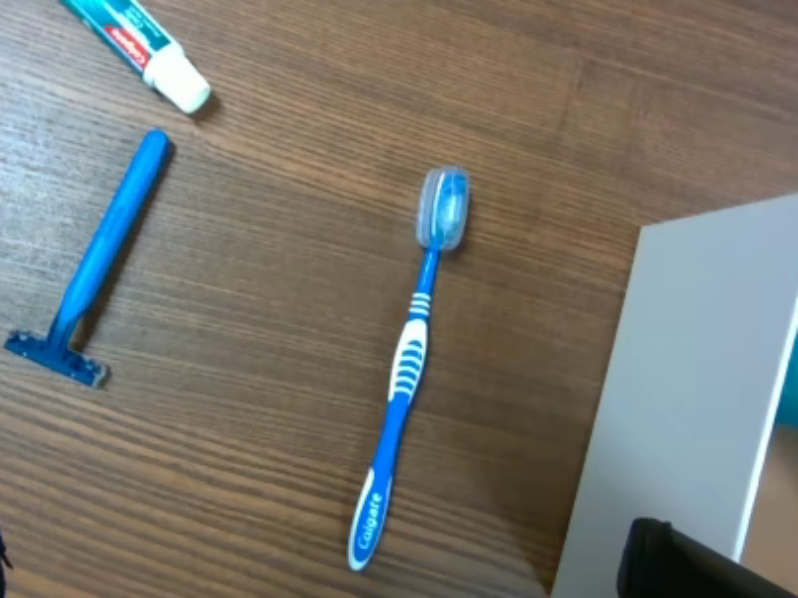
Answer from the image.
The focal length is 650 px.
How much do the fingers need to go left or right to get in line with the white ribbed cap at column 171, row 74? Close to 6.0 centimetres left.
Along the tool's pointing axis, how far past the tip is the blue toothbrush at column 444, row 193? Close to 20.3 centimetres.
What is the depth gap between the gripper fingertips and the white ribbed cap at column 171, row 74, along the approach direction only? That'd be 21.6 centimetres.
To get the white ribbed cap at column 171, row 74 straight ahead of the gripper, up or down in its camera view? The gripper should go up.
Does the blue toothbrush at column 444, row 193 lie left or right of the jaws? That's right.
